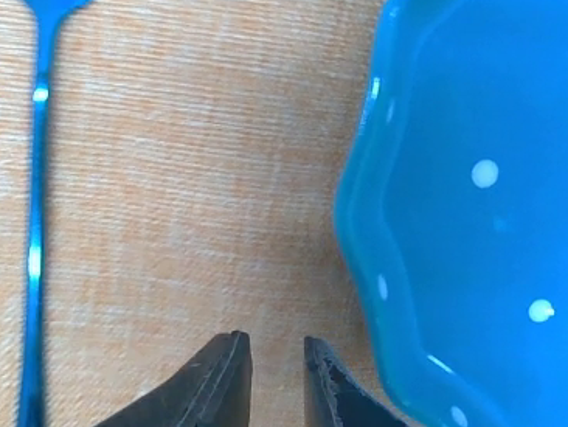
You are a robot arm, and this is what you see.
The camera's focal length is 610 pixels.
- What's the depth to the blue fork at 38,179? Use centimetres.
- 16.8 cm
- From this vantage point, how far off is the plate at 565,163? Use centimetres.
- 17.2 cm
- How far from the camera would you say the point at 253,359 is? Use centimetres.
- 18.1 cm
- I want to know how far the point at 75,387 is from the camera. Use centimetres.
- 18.0 cm
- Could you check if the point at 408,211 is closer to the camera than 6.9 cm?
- No
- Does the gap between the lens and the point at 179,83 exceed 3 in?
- Yes
